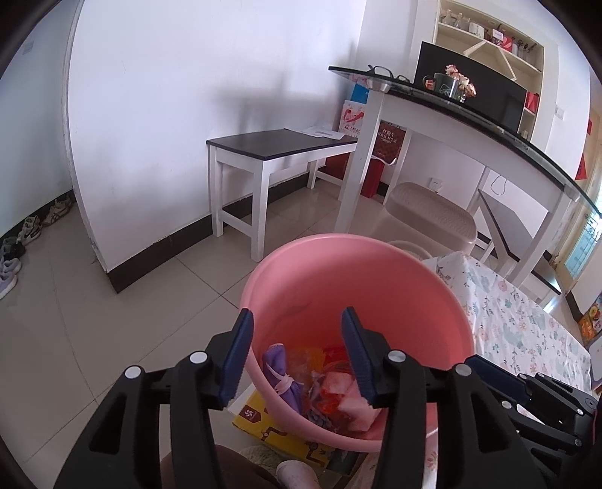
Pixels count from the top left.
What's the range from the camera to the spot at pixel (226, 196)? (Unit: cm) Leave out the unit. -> 105
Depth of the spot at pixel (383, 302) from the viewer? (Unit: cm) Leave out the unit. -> 28
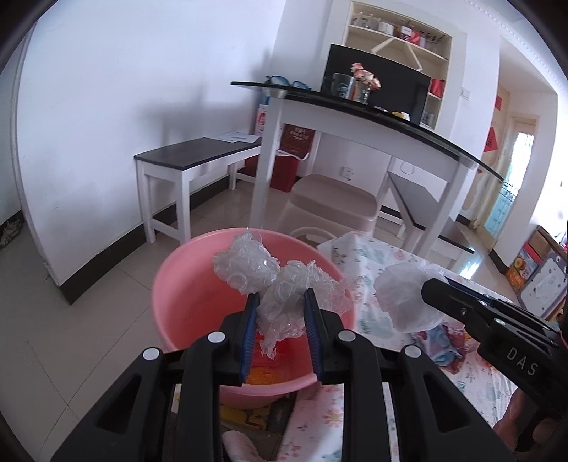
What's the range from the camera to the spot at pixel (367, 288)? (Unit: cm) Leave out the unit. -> 31
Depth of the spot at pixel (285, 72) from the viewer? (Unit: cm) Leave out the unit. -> 144
